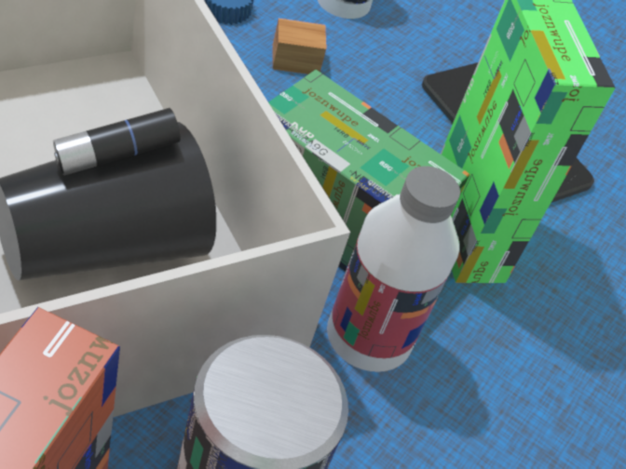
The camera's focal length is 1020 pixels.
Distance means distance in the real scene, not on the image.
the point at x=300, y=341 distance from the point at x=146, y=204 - 12 cm.
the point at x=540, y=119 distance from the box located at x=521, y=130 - 2 cm.
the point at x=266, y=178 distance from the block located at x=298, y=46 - 21 cm.
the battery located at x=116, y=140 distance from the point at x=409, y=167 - 19 cm.
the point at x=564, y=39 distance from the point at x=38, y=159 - 35 cm.
